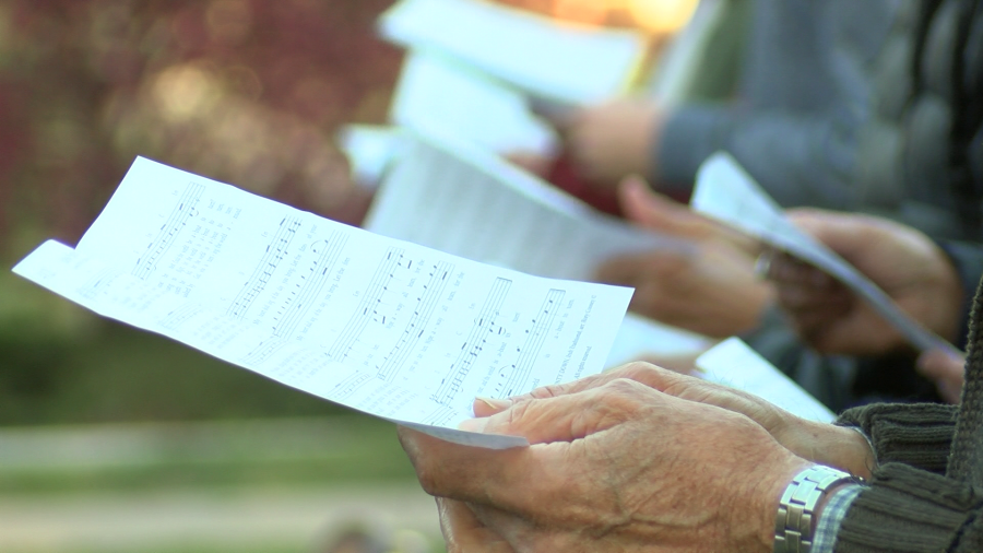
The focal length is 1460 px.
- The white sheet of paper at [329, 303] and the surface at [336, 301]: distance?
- about 0.004 m
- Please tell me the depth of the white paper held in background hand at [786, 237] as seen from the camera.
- about 1.036 m
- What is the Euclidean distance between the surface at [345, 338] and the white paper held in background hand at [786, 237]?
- about 0.407 m
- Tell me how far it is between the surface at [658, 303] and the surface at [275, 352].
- about 0.693 m
